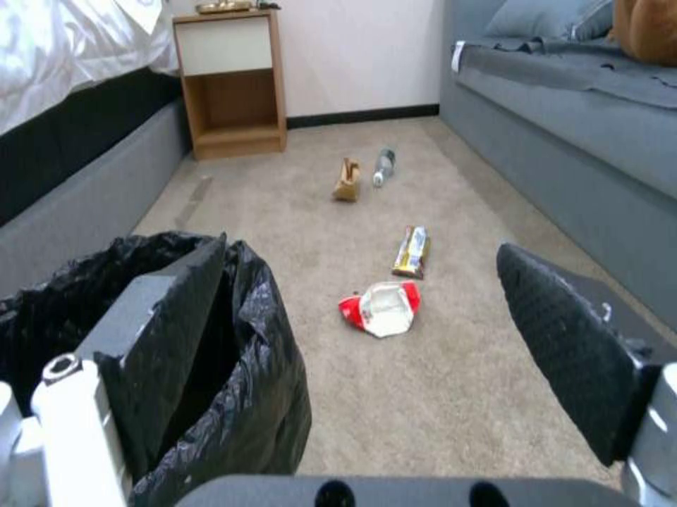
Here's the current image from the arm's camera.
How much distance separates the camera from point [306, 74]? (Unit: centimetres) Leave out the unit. 176
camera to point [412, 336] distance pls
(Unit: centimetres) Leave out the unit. 67
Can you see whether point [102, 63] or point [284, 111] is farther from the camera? point [284, 111]
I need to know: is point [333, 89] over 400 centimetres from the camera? nope
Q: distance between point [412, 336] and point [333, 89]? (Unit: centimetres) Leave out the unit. 137
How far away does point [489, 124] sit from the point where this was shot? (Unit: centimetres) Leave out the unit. 126
